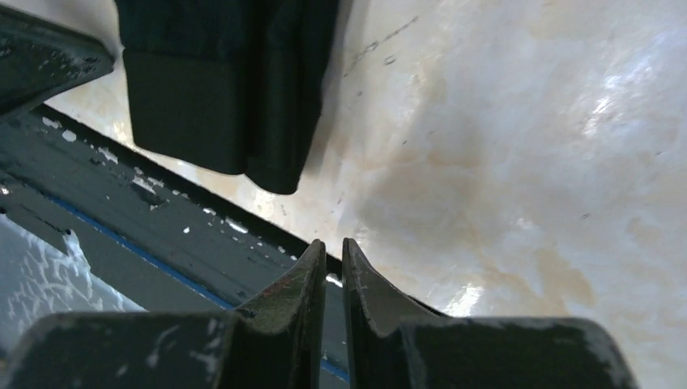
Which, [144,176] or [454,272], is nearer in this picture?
[454,272]

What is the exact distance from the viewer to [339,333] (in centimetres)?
19.0

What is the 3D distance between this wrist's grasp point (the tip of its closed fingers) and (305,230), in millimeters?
27

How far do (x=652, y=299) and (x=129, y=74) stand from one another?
21.0 centimetres

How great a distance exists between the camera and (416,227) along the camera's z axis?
0.482ft

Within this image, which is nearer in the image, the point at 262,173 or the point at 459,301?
the point at 262,173

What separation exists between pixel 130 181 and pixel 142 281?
2.98 inches

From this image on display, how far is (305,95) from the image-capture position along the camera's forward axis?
0.122 metres

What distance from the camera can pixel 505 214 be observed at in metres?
0.130

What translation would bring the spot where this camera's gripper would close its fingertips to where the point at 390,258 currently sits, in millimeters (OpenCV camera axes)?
(25, 7, 10)

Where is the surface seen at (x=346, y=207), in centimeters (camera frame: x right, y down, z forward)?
(0.1, 0.5, 15.6)

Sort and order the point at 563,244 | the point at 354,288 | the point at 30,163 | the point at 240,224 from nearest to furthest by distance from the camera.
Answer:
1. the point at 354,288
2. the point at 563,244
3. the point at 240,224
4. the point at 30,163

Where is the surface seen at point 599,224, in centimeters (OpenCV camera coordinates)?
(8.7, 1.0, 11.8)

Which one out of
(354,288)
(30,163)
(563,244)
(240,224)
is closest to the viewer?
(354,288)

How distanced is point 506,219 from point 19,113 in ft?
0.699

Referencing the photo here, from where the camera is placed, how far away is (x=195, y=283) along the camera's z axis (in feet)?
0.731

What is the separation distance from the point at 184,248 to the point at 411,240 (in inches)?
5.60

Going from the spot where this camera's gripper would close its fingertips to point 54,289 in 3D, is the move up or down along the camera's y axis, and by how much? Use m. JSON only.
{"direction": "down", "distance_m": 0.062}

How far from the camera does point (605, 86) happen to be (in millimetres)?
102

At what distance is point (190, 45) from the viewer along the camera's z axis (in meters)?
0.119

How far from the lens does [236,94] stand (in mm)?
113

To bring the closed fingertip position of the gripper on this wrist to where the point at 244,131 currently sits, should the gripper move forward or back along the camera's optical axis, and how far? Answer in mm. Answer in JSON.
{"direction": "back", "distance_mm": 30}

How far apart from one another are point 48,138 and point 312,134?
198 millimetres

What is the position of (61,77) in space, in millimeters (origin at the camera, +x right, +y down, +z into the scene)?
(-128, -54, 157)

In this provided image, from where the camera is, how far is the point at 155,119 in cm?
13.6

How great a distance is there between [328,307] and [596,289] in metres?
0.119
